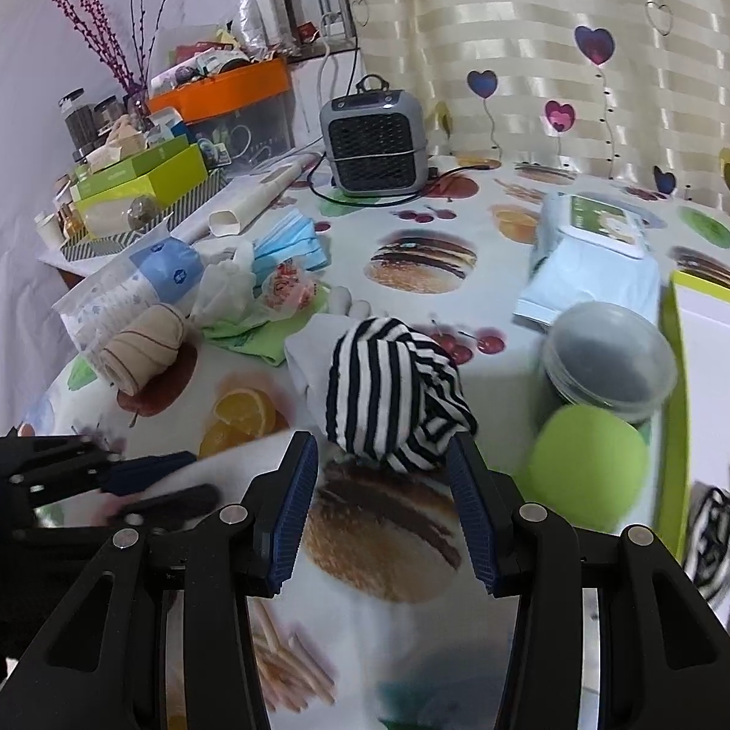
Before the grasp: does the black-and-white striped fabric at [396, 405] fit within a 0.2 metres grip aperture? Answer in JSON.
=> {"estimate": true}
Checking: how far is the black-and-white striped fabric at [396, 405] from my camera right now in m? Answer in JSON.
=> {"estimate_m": 0.177}
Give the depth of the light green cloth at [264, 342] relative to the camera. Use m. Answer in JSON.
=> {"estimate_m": 0.264}
